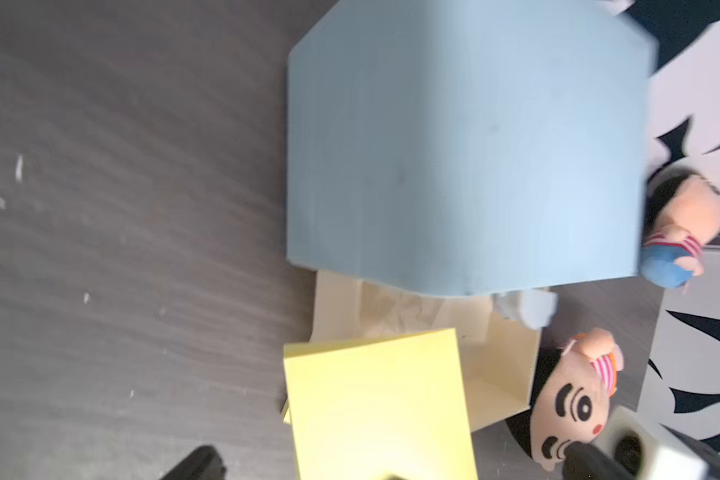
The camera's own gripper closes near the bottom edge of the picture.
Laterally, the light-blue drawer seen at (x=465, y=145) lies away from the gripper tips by 1.1 in right.
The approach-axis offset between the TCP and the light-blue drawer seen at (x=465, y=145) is 2.7 in.
